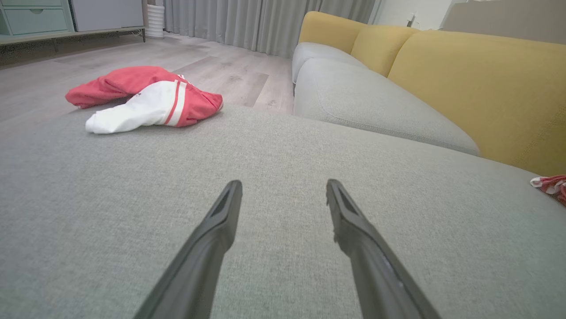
Q: Which object, the yellow backrest at column 477, row 83 or the crumpled garment at column 150, row 98, has more distance to the camera?
A: The yellow backrest
Q: Which is farther out, pixel column 386, row 269 or pixel column 131, row 52?
A: Pixel column 131, row 52
Q: camera to pixel column 251, row 212 longer than camera to pixel column 237, row 284?
A: Yes
Q: Find the distance between the crumpled garment at column 150, row 98 and pixel column 228, row 263. Give it in cm.
A: 26.1 cm
Q: How far is pixel column 441, row 145 from me, looking through this camera in cm?
A: 63.6 cm
Q: distance from camera to pixel column 355, row 105 in cm?
A: 66.2 cm
Q: What is the distance between the camera and pixel column 228, row 263 in cm?
A: 16.3 cm
